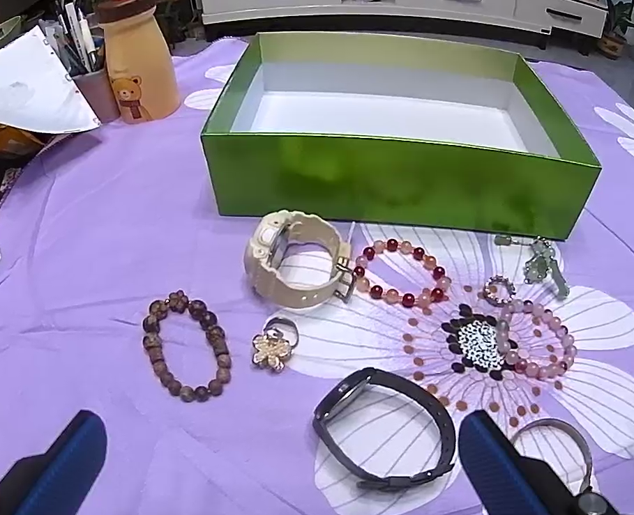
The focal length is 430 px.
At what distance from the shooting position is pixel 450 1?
1642 millimetres

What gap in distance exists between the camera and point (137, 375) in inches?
8.99

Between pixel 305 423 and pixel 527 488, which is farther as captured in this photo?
pixel 305 423

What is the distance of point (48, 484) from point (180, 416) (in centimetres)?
15.3

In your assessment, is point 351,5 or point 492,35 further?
point 492,35

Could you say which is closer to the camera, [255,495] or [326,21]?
[255,495]

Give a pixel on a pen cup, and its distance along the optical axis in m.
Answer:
[94, 89], 0.394 m

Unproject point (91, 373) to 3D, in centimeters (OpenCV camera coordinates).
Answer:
(-13.6, 6.9, 22.7)

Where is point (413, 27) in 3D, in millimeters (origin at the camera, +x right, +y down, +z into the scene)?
(465, -1076, 1764)

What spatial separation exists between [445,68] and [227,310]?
0.33m

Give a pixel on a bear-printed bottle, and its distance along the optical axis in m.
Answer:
(139, 68), 0.378 m

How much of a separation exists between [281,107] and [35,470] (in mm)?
409

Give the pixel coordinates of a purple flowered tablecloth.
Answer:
(113, 238)

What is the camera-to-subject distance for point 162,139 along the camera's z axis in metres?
0.39

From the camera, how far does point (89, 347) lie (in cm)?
23.9

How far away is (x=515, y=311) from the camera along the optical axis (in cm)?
25.8

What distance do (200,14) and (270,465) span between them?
1950 mm

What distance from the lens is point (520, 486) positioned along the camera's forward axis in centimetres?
7.3

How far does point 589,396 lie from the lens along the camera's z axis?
21.6cm

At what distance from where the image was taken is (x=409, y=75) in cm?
41.7
